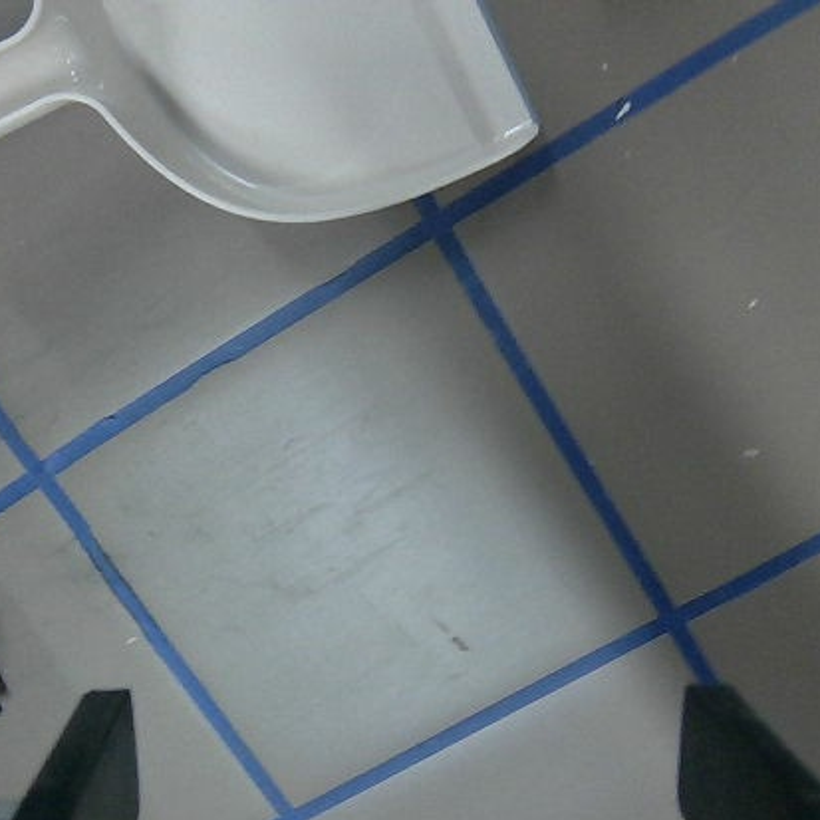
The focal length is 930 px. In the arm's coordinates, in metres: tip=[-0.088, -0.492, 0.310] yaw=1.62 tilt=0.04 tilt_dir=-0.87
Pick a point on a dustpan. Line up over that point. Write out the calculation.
Dustpan: pixel (288, 110)
Where the gripper would land: (399, 406)
Offset right in the image ≈ -0.050 m
Offset up in the image ≈ 0.140 m
Image right, in the arm's axes = (cos(yaw), sin(yaw)) = (cos(1.62), sin(1.62)) = (-0.049, 0.999)
Image up, in the arm's axes = (-sin(yaw), cos(yaw)) = (-0.999, -0.049)
Move = offset right * image right + offset up * image up = -0.050 * (-0.049, 0.999) + 0.140 * (-0.999, -0.049) = (-0.137, -0.057) m
Target = tip + move = (-0.088, -0.492) + (-0.137, -0.057) = (-0.225, -0.549) m
Length of the move = sqrt((-0.137)^2 + (-0.057)^2) = 0.148 m
Lined up before moving (within 0.02 m)? 0.148 >= 0.02, so no
